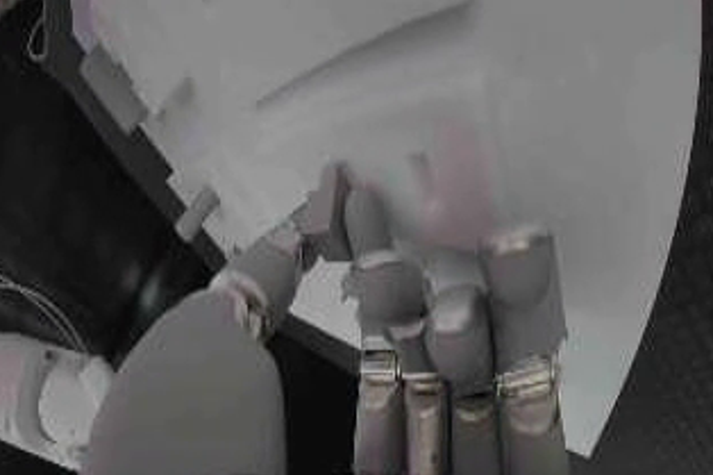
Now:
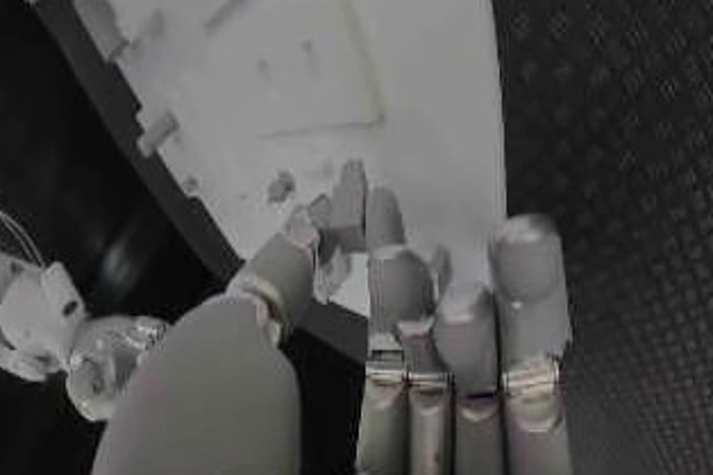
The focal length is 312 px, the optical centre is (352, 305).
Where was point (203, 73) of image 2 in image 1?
[252, 153]
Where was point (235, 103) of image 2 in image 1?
[298, 192]
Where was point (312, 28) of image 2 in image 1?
[432, 137]
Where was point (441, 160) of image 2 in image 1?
[575, 290]
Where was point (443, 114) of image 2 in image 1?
[591, 252]
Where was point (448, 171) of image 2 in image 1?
[581, 302]
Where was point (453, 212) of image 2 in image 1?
[575, 335]
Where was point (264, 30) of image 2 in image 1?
[351, 125]
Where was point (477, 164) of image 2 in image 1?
[617, 301]
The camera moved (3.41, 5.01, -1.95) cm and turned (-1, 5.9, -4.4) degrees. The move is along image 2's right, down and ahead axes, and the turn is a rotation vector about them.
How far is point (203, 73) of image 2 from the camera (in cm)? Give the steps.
In image 1: (252, 153)
Lens distortion: too large to triangulate
Depth ≈ 17.8 cm
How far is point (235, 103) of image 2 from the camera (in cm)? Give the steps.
In image 1: (298, 192)
Lens distortion: too large to triangulate
Depth ≈ 17.7 cm
